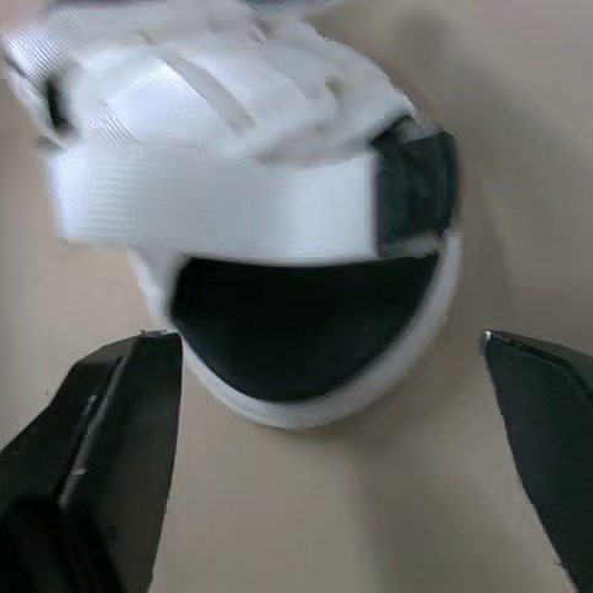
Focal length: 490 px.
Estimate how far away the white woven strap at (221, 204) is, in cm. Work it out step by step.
Real size ≈ 6.3 cm
Edge pixels: (53, 198), (373, 211)
Size in pixels = sqrt((373 - 53)^2 + (211 - 198)^2) = 320 px
Depth = focal length * real size / size in pixels = 490 * 6.3 / 320 = 9.6 cm
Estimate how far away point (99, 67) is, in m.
0.127
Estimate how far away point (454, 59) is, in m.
0.176
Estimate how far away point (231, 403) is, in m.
0.127
